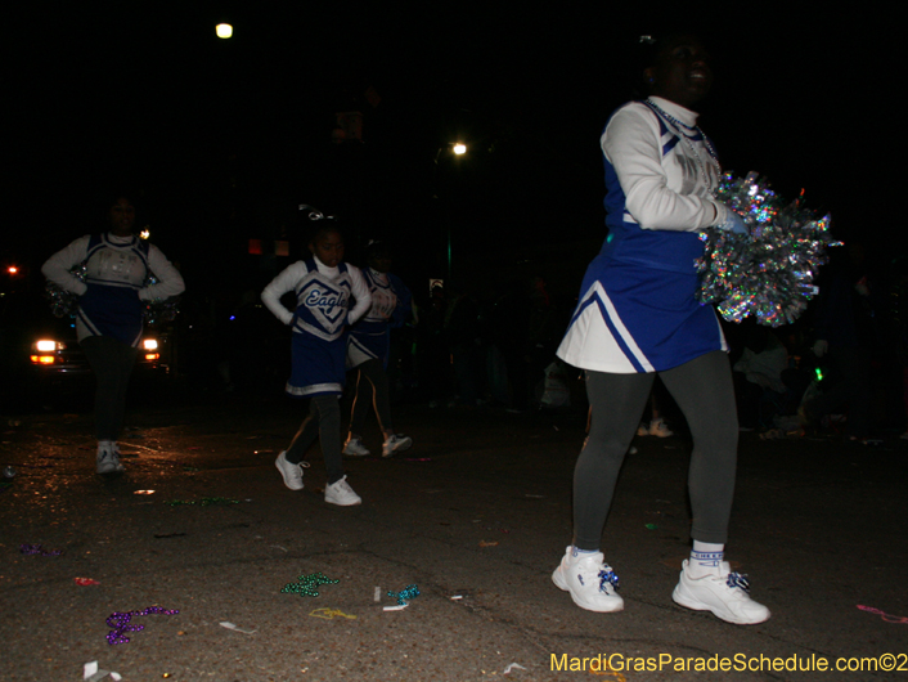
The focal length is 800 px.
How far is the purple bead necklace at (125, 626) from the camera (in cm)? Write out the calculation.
Endpoints: (106, 623), (179, 611)
Actual size ~ 24.9 cm
Apparent size = sqrt((179 - 106)**2 + (623 - 611)**2) = 74 px
Distance = focal length * actual size / apparent size = 800 * 24.9 / 74 = 269.2 cm
